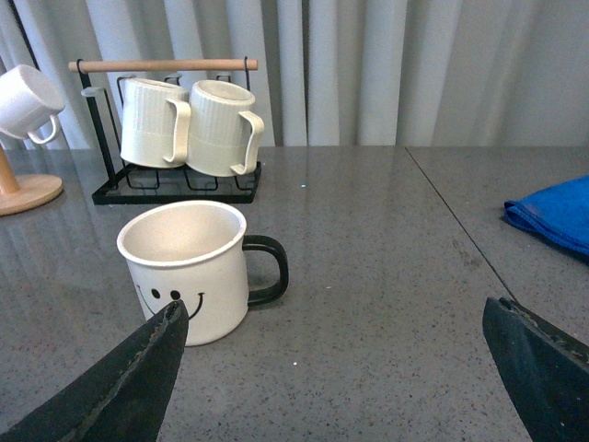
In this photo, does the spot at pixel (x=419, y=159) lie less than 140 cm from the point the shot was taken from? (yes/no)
yes
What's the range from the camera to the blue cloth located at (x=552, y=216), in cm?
42.7
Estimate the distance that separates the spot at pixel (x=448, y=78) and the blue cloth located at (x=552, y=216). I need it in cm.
37.7
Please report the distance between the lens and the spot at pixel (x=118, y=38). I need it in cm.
63.0
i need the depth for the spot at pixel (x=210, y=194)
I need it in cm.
51.5
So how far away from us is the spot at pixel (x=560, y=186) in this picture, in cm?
45.8
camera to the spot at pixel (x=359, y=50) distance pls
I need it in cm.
67.6
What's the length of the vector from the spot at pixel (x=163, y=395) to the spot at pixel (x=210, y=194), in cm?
44.6
